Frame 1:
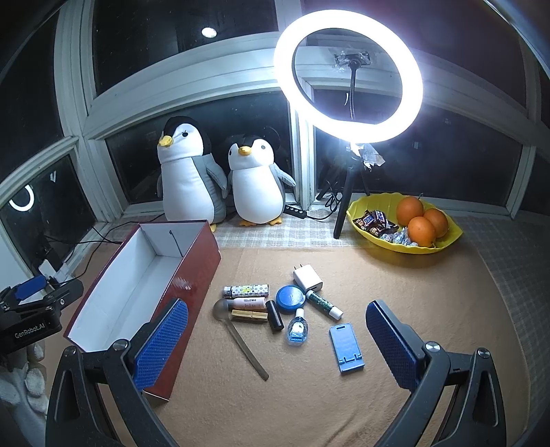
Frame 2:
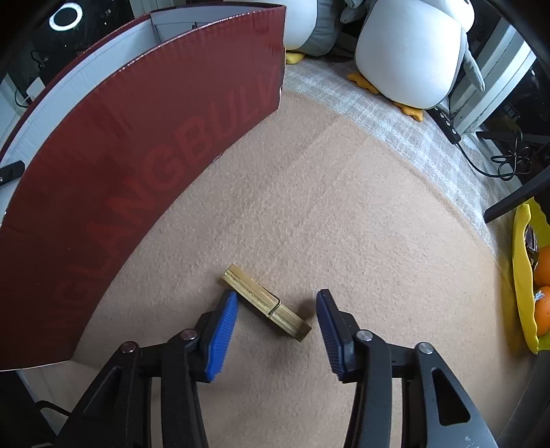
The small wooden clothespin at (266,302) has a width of 0.012 metres.
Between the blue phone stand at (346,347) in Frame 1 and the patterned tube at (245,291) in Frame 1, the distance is 0.191 metres.
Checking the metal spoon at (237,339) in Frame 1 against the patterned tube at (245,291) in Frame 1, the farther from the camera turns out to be the patterned tube.
